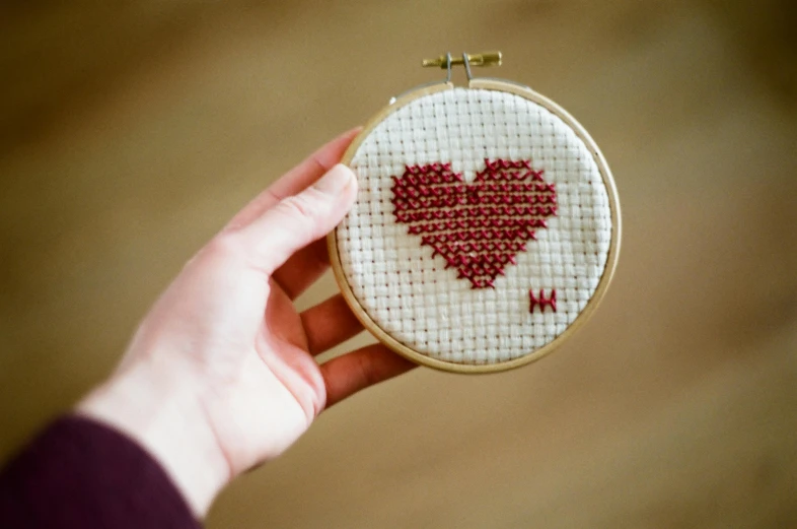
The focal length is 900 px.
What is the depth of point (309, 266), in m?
0.362
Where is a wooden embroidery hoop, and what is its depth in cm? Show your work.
Pixel: (609, 258)
Edges: (439, 368), (524, 87)
Span in pixels = √((524 - 439)² + (368 - 87)²) = 294 px
Real span ≈ 10.2 cm
Distance = focal length × real span / span in pixels = 900 × 10.2 / 294 = 31.2 cm
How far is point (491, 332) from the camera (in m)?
0.314
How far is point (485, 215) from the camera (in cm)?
31.5
